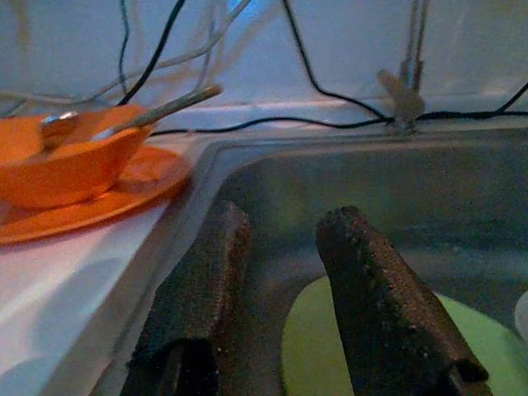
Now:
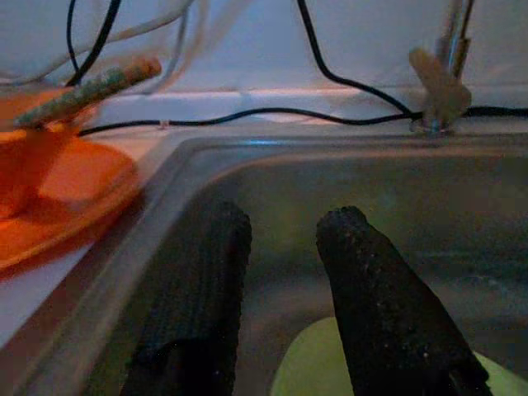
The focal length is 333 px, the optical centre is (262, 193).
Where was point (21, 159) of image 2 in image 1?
[125, 147]
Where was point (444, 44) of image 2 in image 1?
[404, 66]
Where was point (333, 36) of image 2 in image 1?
[323, 61]
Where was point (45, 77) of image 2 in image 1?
[96, 97]
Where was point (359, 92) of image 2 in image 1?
[343, 103]
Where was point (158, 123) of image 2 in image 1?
[187, 131]
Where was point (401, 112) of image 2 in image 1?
[377, 117]
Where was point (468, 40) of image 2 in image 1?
[422, 63]
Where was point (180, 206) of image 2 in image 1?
[220, 184]
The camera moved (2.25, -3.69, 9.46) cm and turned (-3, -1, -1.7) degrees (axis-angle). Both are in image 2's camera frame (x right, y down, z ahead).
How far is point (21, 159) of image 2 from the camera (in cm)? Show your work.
In image 1: (125, 147)
Lens distortion: small
Corrected for the turn = (125, 147) rotated by (3, 1, 1.7) degrees = (132, 125)
Parallax in x = 132 − 21 = 111 px
Pixels from centre = 132 − 262 = -130 px
Depth = (focal length × move right − pixels from centre × move ahead) ÷ parallax = (333 × 2.25 − (-130) × 9.46) ÷ 111 = (749.25 − (-1229.8)) ÷ 111 = 1979.05 ÷ 111 = 17.8 cm
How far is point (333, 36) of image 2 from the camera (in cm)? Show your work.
In image 1: (323, 61)
Lens distortion: small
Corrected for the turn = (323, 61) rotated by (3, 1, 1.7) degrees = (335, 42)
Parallax in y = 42 − 36 = 6 px, too small to triangulate
Depth ≈ 35.1 cm
